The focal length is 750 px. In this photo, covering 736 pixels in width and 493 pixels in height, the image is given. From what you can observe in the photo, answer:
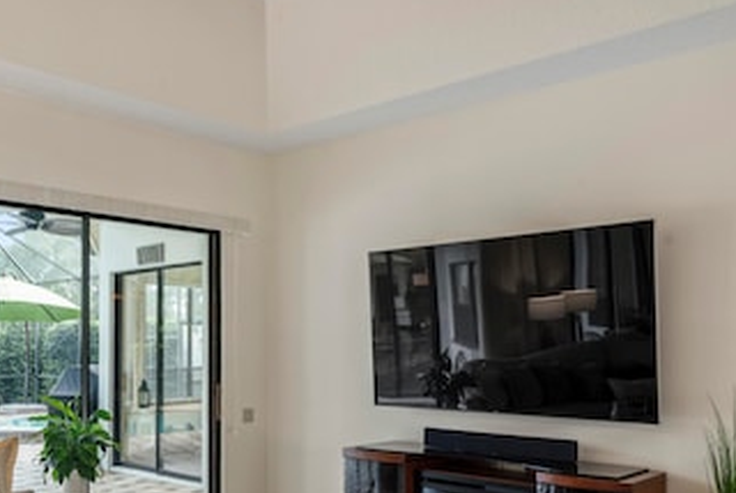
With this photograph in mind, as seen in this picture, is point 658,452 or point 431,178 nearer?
point 658,452

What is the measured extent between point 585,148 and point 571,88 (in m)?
0.36

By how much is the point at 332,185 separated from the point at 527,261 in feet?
5.78

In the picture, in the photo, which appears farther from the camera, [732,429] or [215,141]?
[215,141]

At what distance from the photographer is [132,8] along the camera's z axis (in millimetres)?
4356

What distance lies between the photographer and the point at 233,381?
552cm

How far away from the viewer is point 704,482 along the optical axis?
3912mm

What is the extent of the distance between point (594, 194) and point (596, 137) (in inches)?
12.5

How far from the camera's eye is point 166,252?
5.40m

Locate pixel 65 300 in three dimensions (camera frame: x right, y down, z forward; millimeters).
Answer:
(-1972, 345, 4641)

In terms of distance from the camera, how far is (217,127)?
17.0 ft

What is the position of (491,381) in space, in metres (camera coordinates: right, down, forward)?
(0.71, 0.80, 4.49)

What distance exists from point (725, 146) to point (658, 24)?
718 mm

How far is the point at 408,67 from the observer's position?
15.2 ft

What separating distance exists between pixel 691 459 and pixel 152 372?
347cm

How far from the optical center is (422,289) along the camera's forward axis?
191 inches

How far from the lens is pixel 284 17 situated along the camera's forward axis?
5.05 meters

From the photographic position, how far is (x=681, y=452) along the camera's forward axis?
4008 millimetres

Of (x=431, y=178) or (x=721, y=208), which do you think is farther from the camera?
(x=431, y=178)

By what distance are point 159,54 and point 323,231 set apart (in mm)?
1753

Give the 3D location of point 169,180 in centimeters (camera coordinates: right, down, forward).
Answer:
(-141, -46, 520)
